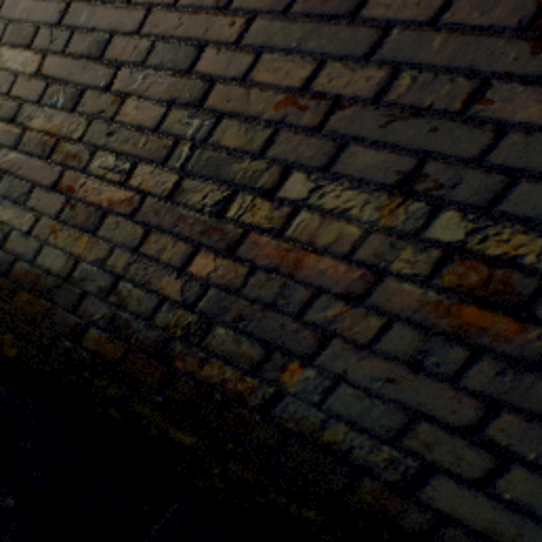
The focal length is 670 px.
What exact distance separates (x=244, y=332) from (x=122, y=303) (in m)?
0.41

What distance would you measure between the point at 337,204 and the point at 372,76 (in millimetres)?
280

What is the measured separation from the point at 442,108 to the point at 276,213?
0.44 metres

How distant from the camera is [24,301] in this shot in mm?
2098

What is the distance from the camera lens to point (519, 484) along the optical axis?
1.32 metres

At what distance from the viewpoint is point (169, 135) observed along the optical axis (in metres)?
1.71

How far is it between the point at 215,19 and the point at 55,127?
668mm

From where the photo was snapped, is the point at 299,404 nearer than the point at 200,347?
Yes

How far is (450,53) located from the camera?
1.30m

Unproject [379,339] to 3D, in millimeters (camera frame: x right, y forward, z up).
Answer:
(210, 1439, -128)

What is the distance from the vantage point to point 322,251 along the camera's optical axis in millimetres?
1494

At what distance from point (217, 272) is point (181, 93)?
1.54ft

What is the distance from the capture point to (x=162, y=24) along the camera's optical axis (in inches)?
66.7

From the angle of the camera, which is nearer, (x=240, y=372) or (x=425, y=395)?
(x=425, y=395)

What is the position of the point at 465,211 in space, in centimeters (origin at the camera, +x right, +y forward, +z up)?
(36, 132, 12)

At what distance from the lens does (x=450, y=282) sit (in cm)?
135

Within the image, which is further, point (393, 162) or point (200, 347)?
point (200, 347)

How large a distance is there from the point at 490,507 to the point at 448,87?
779 millimetres

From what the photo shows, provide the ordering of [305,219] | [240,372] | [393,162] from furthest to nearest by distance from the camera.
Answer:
[240,372] → [305,219] → [393,162]

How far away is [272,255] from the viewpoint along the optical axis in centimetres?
157

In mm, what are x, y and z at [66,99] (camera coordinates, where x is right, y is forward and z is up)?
(-627, 1931, 523)

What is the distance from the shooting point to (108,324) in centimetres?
189

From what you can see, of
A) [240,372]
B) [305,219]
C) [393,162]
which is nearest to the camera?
[393,162]
